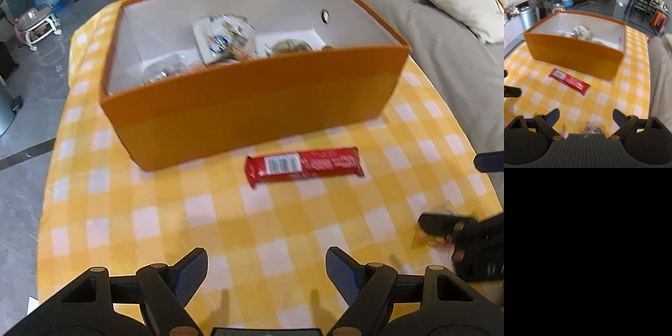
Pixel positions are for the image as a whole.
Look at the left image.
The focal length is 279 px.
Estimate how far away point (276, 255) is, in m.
0.24
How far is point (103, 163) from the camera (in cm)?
28.2
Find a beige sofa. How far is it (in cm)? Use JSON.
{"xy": [489, 61], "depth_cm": 42.6}
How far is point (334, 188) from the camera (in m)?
0.28
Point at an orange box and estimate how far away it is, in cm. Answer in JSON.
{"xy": [251, 105], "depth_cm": 23.9}
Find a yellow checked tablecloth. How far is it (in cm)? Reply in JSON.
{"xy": [198, 221], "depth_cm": 25.6}
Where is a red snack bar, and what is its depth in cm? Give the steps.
Pixel: (305, 166)
Edge pixels: (245, 172), (359, 160)
Size in pixels = √((359 − 245)² + (172 − 160)²) = 115 px
True size ≈ 11.8 cm
Distance = focal length × true size ÷ size in pixels = 279 × 11.8 ÷ 115 = 28.6 cm
